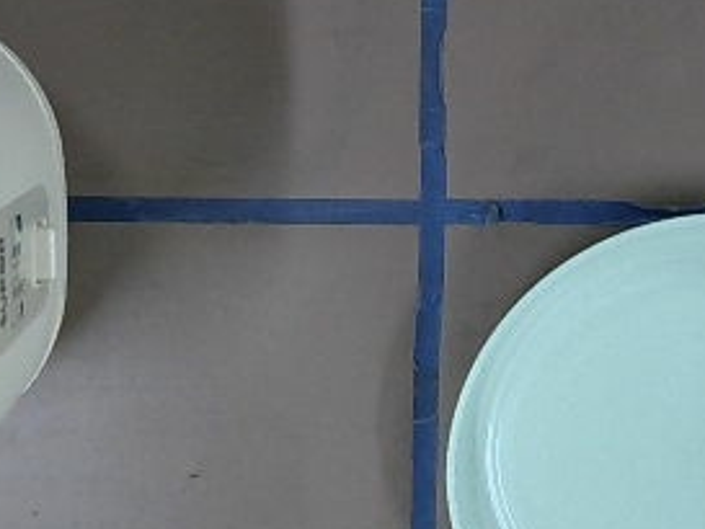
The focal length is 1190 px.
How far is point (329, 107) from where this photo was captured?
0.452 metres

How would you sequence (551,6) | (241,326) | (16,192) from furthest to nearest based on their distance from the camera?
1. (241,326)
2. (551,6)
3. (16,192)

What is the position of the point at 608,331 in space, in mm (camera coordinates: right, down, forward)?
(98, 26, 460)

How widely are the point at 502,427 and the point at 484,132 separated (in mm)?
114

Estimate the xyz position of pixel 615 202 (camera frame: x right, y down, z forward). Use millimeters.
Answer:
(101, -24, 458)

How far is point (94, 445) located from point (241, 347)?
0.240ft

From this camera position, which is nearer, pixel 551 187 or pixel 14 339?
pixel 14 339

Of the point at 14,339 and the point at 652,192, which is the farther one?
the point at 652,192

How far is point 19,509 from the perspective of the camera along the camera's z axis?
491 mm

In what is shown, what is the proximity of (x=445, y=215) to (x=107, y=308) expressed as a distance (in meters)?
0.138

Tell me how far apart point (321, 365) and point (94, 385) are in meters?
0.091

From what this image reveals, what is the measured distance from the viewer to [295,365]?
0.475 m

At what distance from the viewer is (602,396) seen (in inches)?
18.38

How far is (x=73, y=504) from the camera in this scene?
19.29 inches

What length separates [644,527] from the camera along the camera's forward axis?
48.0cm

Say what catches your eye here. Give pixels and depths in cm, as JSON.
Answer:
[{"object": "label panel", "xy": [24, 267], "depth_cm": 36.8}]

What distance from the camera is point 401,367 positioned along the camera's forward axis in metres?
0.475

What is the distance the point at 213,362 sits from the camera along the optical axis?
47.6 cm
